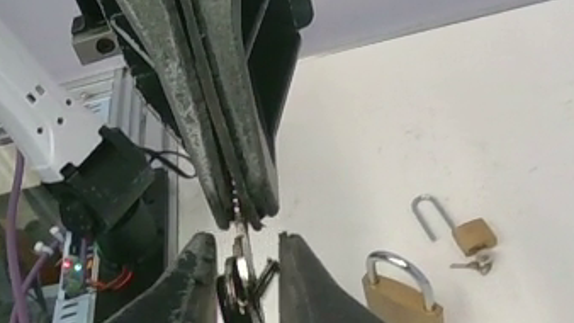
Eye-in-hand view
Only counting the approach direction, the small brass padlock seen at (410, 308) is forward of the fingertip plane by 0.157 m.
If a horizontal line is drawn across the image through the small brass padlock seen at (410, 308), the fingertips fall above it.
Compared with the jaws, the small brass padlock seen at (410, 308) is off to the right.
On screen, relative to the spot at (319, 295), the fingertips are higher.
